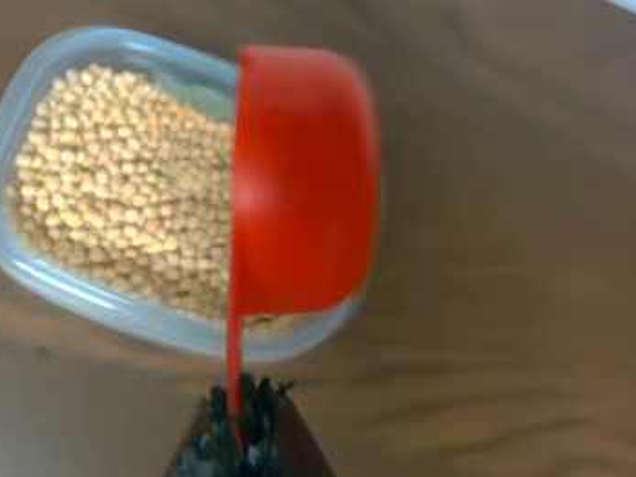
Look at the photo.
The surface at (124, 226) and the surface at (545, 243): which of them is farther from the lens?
The surface at (545, 243).
